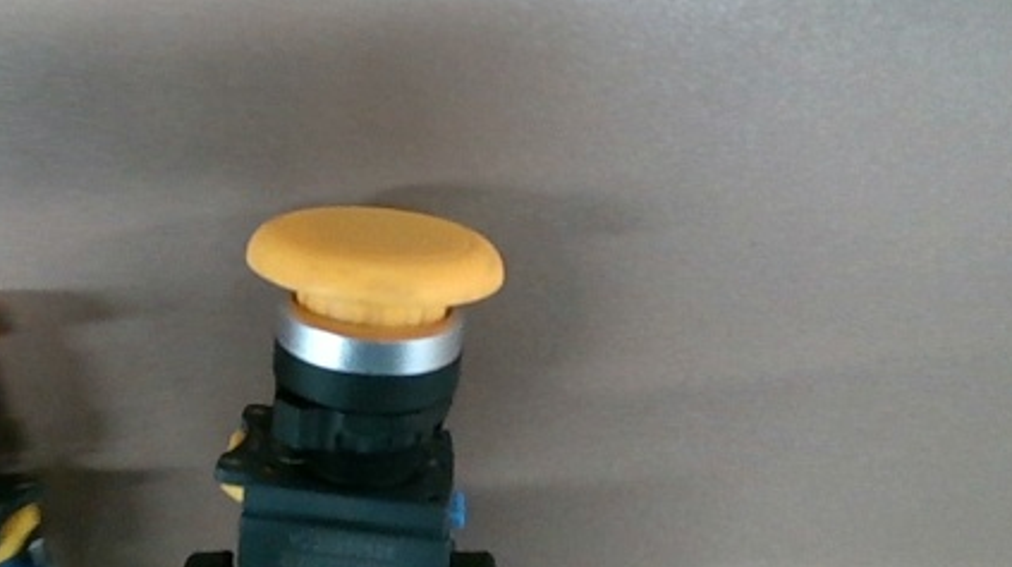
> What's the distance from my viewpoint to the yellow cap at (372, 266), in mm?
134 millimetres, roughly.
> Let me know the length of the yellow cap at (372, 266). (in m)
Approximately 0.039 metres.
